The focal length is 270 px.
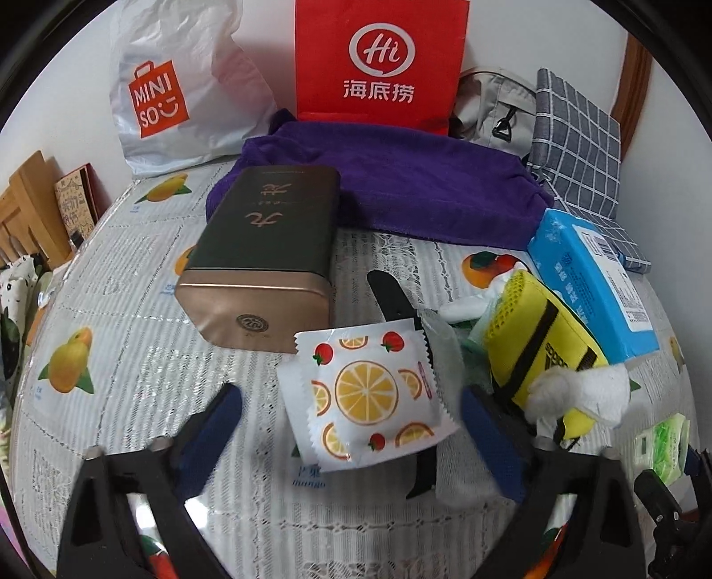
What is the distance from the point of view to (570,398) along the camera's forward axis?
10.5 cm

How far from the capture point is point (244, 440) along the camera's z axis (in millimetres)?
130

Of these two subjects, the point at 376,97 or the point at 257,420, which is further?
the point at 376,97

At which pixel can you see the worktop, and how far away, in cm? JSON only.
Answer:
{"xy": [133, 356], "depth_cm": 14.9}

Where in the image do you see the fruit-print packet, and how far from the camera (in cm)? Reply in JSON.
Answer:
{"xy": [371, 393], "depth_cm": 11.3}

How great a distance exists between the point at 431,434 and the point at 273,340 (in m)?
0.098

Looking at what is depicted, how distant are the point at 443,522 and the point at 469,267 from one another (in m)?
0.195

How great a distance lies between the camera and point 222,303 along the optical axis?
124mm

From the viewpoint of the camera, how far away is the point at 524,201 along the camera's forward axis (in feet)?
0.898

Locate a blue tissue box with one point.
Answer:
[596, 280]

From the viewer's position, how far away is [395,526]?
108 mm

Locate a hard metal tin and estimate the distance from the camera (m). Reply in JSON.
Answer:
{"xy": [263, 258], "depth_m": 0.123}

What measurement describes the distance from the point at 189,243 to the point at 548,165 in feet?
1.540

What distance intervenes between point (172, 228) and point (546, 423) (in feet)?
1.119

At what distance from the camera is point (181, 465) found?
5.7 cm

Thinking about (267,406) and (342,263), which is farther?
(342,263)

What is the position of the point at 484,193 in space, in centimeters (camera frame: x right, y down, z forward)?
(17.0, -14.9, 29.7)

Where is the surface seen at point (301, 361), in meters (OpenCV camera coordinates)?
(-0.022, 0.023, 0.121)

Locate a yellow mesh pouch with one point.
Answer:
(534,348)

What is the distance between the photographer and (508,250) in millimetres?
241

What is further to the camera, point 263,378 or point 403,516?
point 263,378

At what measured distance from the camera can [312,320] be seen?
0.134m
